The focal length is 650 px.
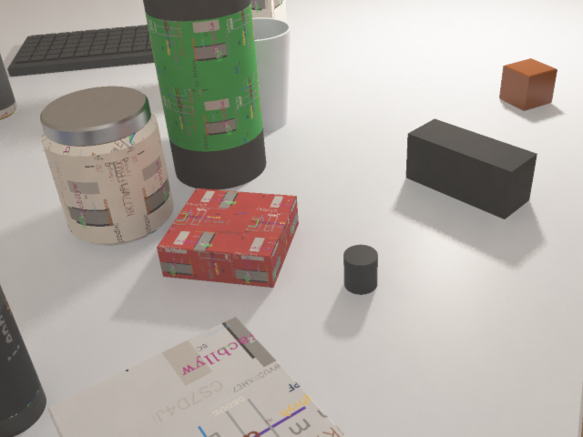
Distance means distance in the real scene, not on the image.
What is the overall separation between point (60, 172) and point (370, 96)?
383 millimetres

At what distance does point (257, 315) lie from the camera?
17.81 inches

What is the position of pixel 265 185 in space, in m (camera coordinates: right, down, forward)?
(-0.024, -0.031, 0.598)

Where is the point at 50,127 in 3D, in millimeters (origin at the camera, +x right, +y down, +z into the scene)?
(-176, -67, 482)

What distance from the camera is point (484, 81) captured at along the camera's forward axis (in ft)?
2.517

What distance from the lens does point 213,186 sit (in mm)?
594

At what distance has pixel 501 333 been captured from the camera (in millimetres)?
422

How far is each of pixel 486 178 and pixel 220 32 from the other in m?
0.245

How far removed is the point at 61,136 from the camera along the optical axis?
480 mm

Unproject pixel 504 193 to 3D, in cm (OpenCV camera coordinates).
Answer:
(17.2, -2.0, 51.7)

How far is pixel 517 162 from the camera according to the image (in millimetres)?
514

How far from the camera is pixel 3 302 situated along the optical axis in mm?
352

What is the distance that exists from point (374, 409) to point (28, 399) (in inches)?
7.88

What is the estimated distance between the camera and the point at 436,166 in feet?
1.833

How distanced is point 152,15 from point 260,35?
18.6 cm

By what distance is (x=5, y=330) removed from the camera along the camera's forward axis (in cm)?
35.4
